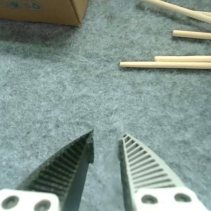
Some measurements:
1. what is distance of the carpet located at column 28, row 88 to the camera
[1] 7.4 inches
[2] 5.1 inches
1
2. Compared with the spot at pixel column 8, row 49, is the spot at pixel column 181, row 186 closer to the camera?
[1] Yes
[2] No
1
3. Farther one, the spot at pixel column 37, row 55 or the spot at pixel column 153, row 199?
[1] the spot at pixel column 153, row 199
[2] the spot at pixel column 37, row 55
2
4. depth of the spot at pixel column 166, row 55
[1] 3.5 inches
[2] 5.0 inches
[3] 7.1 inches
3
